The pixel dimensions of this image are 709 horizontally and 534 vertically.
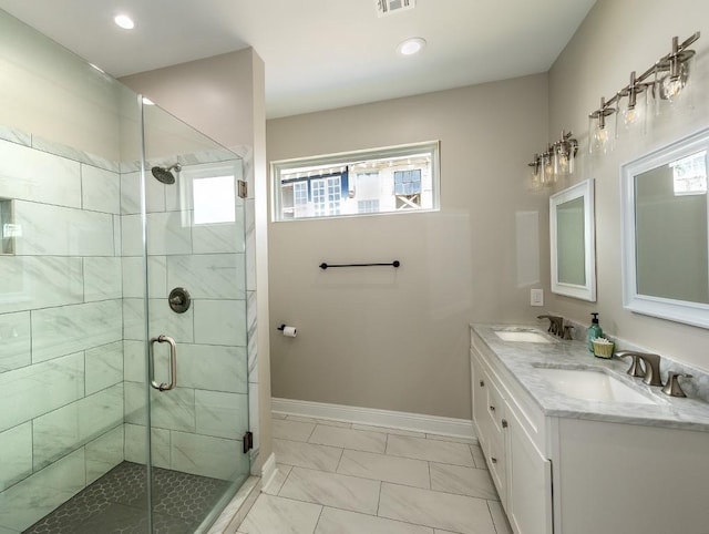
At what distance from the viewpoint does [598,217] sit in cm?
155

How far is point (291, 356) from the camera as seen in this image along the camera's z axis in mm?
2516

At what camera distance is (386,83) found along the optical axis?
209 centimetres

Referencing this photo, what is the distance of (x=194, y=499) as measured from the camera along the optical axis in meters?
1.51

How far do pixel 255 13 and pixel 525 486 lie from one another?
2531mm

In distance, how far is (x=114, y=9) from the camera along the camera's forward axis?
143 centimetres

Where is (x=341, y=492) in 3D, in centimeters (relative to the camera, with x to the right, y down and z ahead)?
(-7, 132, 164)

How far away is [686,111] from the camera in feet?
3.37

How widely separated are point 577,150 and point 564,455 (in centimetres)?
168

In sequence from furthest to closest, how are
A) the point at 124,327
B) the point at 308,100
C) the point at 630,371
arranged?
1. the point at 308,100
2. the point at 124,327
3. the point at 630,371

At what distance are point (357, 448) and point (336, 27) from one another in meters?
2.70

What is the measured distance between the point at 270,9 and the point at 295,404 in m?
2.77

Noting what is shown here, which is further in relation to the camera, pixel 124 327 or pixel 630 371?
pixel 124 327

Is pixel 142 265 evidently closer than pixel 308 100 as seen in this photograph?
Yes

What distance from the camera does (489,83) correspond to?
83.4 inches

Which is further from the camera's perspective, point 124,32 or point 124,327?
point 124,327

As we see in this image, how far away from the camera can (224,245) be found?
173 cm

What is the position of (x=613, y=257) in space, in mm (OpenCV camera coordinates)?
(1319, -48, 1432)

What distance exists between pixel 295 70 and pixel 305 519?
8.90 feet

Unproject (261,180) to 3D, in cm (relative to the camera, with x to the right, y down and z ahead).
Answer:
(-58, -55, 176)

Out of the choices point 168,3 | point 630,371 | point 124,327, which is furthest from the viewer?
point 124,327

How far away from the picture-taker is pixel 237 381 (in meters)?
1.73

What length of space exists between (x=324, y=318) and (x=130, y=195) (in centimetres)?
160
